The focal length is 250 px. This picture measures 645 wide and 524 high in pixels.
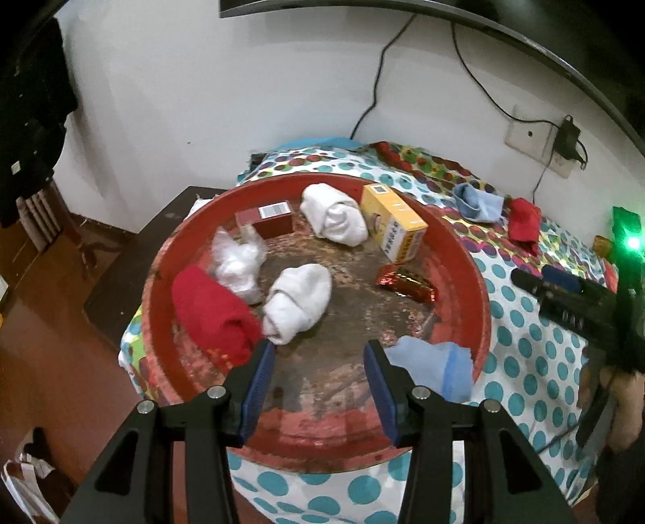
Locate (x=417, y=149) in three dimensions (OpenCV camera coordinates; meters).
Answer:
(0.190, -0.243, 0.396)

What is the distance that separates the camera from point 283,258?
0.267 metres

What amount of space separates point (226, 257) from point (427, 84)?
16.67 inches

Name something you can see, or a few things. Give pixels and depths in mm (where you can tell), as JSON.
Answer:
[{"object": "light blue sock", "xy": [435, 367]}, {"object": "yellow box", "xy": [395, 226], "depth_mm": 241}, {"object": "red box", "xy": [266, 218], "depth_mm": 265}, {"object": "crumpled plastic bag", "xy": [238, 262], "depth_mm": 217}, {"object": "polka-dot cloth", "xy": [536, 363]}, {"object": "red sock", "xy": [210, 310], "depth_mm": 154}]

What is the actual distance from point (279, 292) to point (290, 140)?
419 millimetres

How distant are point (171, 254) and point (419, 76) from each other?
1.515 feet

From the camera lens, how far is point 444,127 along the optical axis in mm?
345

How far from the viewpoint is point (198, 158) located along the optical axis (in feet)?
1.921

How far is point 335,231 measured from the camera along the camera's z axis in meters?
0.266

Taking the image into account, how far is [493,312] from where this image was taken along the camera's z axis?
8.86 inches

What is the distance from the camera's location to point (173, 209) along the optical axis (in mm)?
584

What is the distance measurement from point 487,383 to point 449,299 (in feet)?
0.324

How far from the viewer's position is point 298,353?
0.656 feet

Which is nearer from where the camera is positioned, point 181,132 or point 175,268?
point 175,268

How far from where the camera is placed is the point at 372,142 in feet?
1.376

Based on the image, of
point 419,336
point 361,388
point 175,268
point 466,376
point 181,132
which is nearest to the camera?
point 466,376

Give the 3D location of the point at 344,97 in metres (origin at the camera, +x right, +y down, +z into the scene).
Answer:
(0.049, -0.334, 0.370)

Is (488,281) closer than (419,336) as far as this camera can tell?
No
